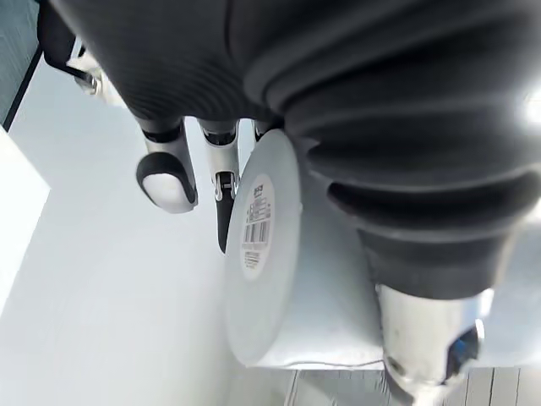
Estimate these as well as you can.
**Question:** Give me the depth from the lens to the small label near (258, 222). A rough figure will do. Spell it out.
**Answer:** Nine centimetres

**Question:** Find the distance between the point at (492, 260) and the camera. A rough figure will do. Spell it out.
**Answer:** Six centimetres

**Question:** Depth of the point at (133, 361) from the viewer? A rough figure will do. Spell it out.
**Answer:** One hundred nineteen centimetres

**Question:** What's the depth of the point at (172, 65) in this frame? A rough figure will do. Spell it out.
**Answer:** Six centimetres

